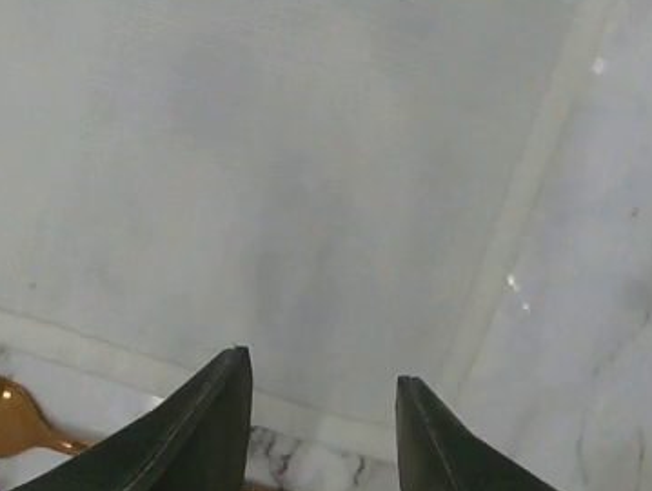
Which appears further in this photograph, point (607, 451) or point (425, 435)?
point (607, 451)

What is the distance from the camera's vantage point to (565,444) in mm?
206

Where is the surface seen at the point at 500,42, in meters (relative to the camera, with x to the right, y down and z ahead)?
(0.045, -0.052, 0.186)

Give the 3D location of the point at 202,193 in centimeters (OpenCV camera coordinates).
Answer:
(-3.3, -1.3, 19.2)

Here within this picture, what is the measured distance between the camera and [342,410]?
204 mm

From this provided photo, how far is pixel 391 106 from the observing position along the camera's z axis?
0.189 meters

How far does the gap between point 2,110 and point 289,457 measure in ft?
0.402

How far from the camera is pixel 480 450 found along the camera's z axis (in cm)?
9.8

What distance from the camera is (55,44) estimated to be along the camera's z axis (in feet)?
0.607

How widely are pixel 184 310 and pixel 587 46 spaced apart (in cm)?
12.8

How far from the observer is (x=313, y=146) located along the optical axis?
0.190 meters

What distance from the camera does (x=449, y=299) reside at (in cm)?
19.8

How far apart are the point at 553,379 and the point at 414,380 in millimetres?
80

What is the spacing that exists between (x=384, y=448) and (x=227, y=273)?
0.226ft

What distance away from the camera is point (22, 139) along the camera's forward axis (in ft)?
0.620

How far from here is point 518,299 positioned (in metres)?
0.198

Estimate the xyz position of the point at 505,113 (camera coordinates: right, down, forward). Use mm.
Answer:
(47, -34, 189)

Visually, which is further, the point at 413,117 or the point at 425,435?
the point at 413,117

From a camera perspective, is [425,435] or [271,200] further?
[271,200]

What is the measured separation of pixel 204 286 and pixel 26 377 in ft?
0.189

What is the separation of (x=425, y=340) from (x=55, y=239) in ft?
0.345
